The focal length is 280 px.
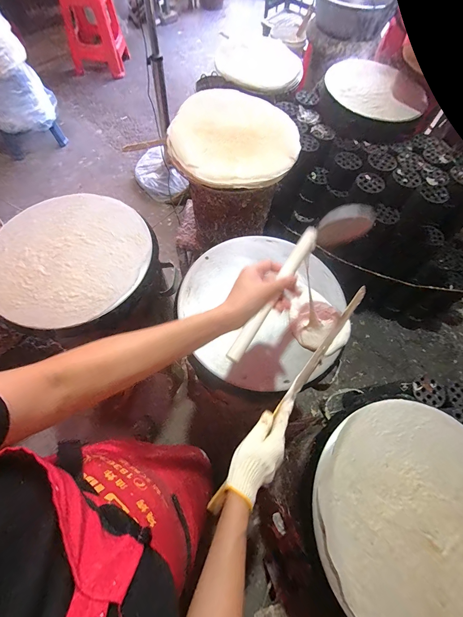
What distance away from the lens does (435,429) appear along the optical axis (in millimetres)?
521

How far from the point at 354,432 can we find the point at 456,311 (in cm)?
143.9

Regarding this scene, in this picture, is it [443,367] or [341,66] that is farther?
[443,367]

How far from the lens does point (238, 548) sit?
355mm

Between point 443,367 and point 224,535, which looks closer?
point 224,535

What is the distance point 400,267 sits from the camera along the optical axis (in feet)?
3.933

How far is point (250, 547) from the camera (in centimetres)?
108.8

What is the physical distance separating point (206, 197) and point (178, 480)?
2.440 feet

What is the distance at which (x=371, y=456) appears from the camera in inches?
19.57

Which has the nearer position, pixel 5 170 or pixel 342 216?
pixel 342 216

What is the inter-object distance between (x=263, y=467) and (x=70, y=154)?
2345 millimetres

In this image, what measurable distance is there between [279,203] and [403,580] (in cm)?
117.5

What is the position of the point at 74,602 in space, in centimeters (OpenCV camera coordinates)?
(-10.5, 19.7, 18.4)

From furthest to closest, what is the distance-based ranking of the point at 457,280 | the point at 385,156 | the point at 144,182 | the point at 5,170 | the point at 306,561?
1. the point at 5,170
2. the point at 144,182
3. the point at 457,280
4. the point at 385,156
5. the point at 306,561

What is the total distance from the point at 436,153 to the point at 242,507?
52.43 inches

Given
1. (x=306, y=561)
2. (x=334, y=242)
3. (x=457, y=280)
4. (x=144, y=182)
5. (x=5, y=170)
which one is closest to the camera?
(x=334, y=242)

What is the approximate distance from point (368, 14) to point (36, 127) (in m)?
2.170

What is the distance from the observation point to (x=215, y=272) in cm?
64.8

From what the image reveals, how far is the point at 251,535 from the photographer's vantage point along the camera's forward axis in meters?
1.104

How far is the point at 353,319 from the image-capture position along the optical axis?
58.89 inches

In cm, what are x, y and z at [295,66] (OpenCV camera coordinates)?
(30.7, -116.1, 132.3)

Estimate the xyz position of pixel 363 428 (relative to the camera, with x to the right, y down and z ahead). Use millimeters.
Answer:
(248, 226, 518)

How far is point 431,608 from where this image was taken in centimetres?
41.9
